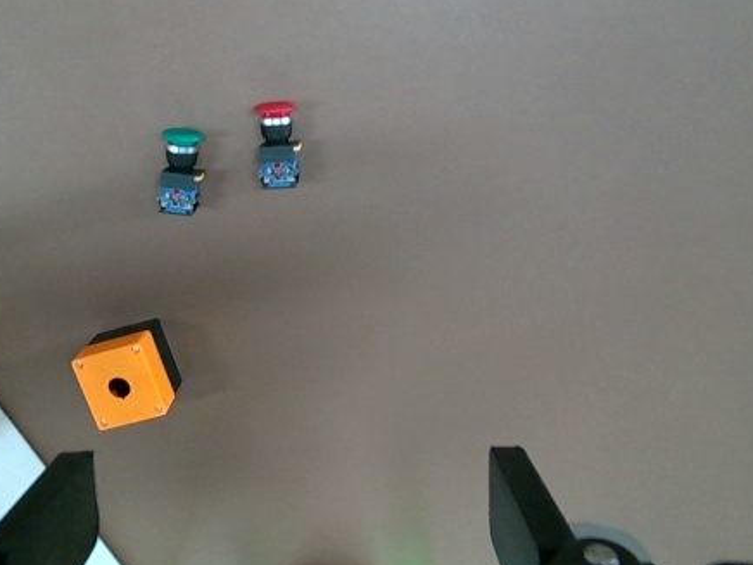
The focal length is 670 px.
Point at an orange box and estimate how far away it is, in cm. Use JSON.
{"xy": [128, 374], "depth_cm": 63.8}
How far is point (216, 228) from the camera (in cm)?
66.5
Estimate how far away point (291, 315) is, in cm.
68.6
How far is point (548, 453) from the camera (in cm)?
71.7
